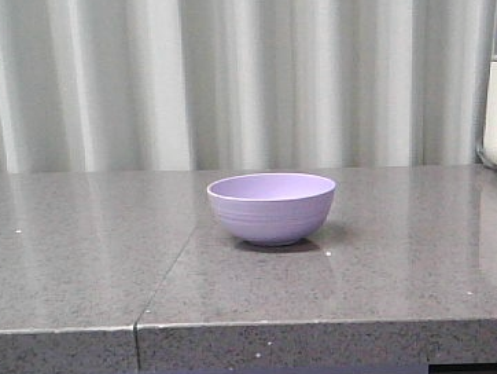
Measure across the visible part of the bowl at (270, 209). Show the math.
Physical size ≈ 11.5 cm
Opposite edges: (213, 209), (328, 209)
Size in the image = 328 − 213 = 115 px
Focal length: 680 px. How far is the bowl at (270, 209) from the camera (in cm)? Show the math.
Depth = focal length × physical size ÷ size in the image = 680 × 11.5 ÷ 115 = 68.0 cm
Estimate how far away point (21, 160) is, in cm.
112.2
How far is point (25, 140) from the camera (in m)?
1.12
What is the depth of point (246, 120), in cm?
110.6
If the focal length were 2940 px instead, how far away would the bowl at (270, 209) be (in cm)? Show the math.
Depth = focal length × physical size ÷ size in the image = 2940 × 11.5 ÷ 115 = 294.0 cm
